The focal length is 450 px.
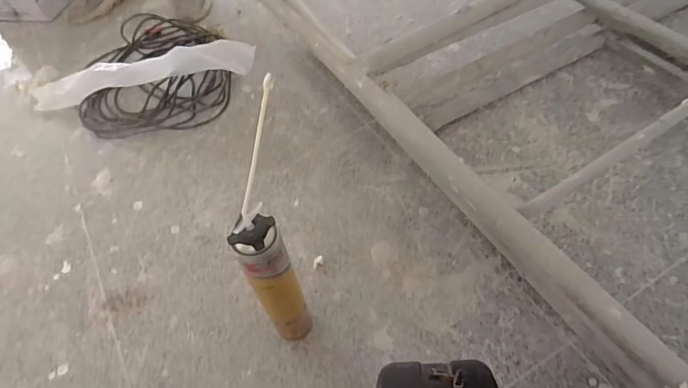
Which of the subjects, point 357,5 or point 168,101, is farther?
point 357,5

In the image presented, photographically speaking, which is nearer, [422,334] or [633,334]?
[633,334]

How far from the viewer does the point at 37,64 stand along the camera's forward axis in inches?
53.60

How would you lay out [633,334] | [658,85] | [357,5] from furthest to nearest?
[357,5] → [658,85] → [633,334]

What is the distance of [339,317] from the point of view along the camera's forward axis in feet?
2.636

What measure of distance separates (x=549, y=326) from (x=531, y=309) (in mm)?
39

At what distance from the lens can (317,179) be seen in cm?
100.2

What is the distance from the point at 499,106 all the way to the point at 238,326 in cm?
77.3

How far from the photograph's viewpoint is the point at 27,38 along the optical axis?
1.460 m

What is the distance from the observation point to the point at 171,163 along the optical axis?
1069mm

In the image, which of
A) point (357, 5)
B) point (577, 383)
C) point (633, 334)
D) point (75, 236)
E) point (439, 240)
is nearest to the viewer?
point (633, 334)

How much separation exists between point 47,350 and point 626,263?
3.470 feet

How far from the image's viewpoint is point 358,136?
107.1 centimetres

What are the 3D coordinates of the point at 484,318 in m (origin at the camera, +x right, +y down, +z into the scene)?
(0.243, 0.215, 0.780)

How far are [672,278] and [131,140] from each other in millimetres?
1187

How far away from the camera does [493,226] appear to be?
72.7cm

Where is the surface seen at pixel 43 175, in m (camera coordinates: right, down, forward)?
(-0.721, -0.044, 1.082)

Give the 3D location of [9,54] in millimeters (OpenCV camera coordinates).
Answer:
(-1046, -435, 1412)

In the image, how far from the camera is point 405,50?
1.009m

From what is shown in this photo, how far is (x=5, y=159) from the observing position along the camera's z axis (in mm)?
1122

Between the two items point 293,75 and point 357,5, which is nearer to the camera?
point 293,75

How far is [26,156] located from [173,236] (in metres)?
0.508

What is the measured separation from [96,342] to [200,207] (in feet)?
1.056
